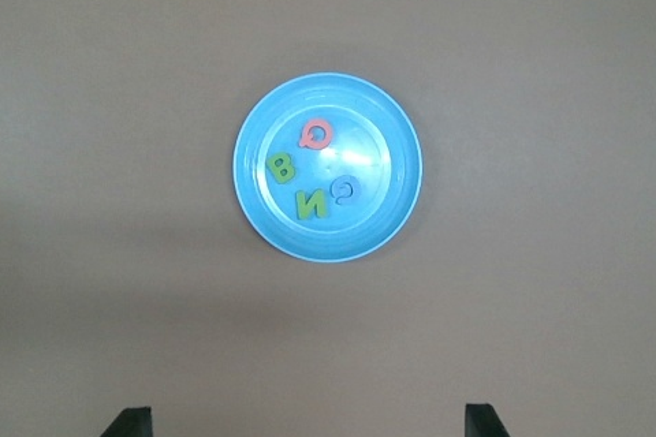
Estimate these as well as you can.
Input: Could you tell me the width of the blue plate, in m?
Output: 0.196
